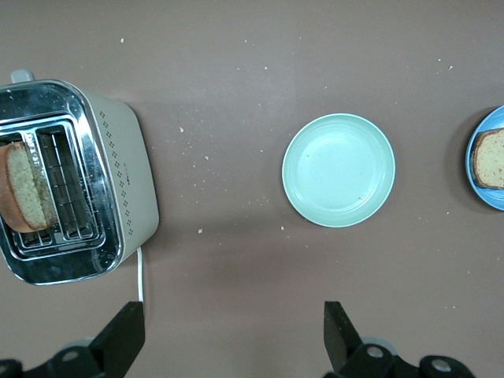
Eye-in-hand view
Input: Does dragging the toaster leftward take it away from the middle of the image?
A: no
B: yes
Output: B
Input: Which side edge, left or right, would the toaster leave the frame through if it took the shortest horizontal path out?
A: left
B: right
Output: A
